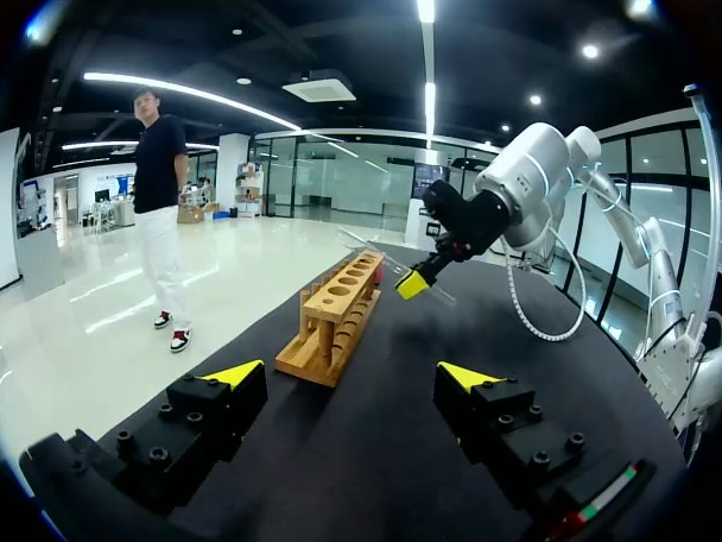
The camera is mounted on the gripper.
Which is closer: pixel [255, 262], pixel [387, 108]? Tell me briefly.
=> Looks like pixel [255, 262].
Which is closer: pixel [437, 127], pixel [177, 340]? Tell me briefly.
=> Looks like pixel [177, 340].
Which is closer: pixel [416, 322], pixel [504, 95]? Tell me briefly.
=> Looks like pixel [416, 322].
Checking: how far is pixel [322, 479] from my camera right now? Answer in a sentence.
=> That's 0.4 feet.
Determine the distance from pixel [504, 95] to pixel [437, 127]. Tell me briefly.
=> About 6.4 feet apart.
